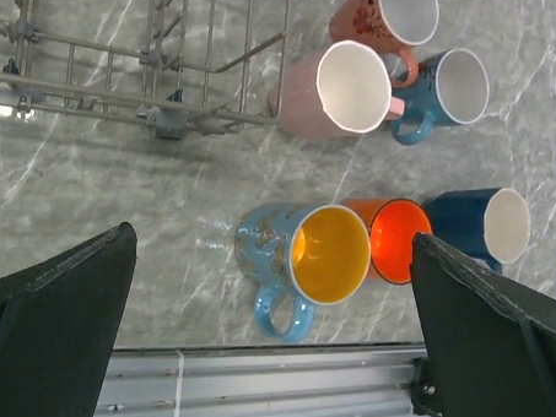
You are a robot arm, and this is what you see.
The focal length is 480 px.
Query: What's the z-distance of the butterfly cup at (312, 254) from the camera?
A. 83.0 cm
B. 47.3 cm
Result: B. 47.3 cm
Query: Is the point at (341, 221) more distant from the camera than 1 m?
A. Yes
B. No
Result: B. No
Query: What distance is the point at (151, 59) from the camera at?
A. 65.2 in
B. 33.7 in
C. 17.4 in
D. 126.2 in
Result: C. 17.4 in
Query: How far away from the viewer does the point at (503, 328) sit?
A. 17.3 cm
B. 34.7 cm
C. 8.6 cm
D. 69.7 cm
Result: C. 8.6 cm
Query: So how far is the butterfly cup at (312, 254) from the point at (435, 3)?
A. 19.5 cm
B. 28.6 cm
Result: B. 28.6 cm
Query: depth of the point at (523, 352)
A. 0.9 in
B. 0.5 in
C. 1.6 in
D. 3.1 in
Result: D. 3.1 in
